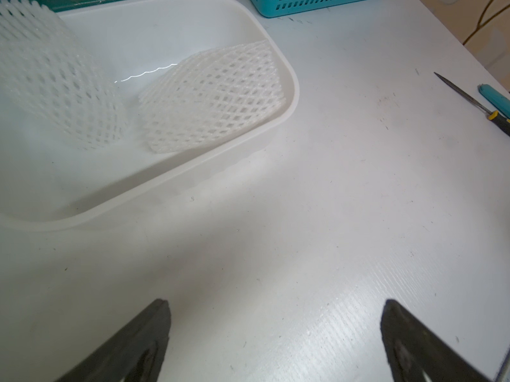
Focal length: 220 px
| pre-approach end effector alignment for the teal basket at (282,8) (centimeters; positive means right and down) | (1, -16) |
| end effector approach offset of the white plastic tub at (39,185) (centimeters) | 10 |
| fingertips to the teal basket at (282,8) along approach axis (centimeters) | 33 |
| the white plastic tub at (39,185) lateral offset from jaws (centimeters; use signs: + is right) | -20 |
